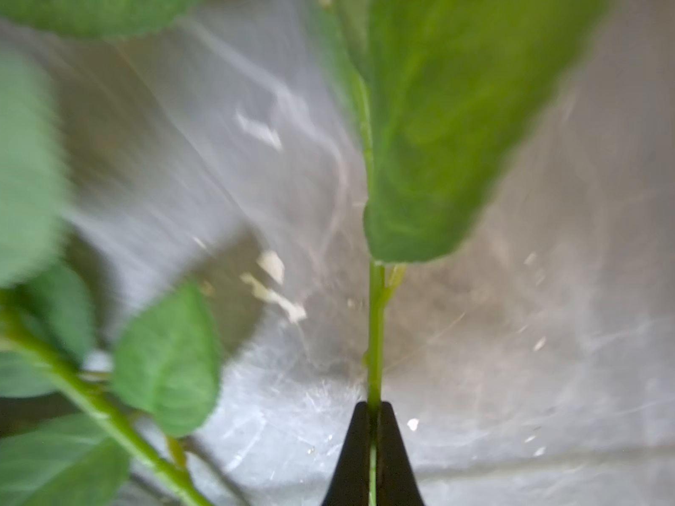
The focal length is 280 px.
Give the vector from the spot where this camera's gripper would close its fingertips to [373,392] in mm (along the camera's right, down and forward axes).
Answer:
(3, -1, 14)

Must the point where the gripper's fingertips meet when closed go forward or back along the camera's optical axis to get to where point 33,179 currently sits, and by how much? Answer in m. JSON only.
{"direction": "back", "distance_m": 0.036}

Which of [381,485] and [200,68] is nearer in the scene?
[381,485]

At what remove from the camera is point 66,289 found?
0.088 metres

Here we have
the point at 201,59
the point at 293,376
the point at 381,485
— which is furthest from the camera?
the point at 293,376

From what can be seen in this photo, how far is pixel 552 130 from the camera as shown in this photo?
0.091 m

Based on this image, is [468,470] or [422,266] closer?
[422,266]

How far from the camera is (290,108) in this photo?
0.087 metres

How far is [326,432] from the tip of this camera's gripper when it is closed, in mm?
28

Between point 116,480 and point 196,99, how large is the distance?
110 mm

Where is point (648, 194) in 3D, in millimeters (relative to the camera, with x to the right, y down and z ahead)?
(119, -21, 97)

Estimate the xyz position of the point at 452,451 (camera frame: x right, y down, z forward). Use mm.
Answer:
(50, 81, 119)

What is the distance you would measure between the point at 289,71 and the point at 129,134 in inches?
1.89

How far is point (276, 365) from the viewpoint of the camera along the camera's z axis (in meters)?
0.105

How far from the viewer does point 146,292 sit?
0.320 feet

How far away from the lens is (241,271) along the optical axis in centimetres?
9.7

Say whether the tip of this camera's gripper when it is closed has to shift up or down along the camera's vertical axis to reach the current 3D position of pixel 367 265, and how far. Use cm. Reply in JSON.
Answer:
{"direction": "up", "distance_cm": 4.7}

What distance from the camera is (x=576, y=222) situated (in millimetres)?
98

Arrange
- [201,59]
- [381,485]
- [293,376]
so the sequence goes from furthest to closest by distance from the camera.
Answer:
[293,376] > [201,59] > [381,485]

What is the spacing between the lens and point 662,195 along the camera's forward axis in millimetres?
97

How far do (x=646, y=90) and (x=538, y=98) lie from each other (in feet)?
0.137

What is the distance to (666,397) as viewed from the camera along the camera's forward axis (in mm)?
119

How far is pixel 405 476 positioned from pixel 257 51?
109mm

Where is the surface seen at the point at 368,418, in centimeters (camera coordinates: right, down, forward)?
(1.0, 4.6, 8.5)

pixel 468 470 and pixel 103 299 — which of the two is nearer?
pixel 103 299

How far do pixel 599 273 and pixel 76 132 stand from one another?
0.592 feet

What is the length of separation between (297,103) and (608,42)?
10.4cm
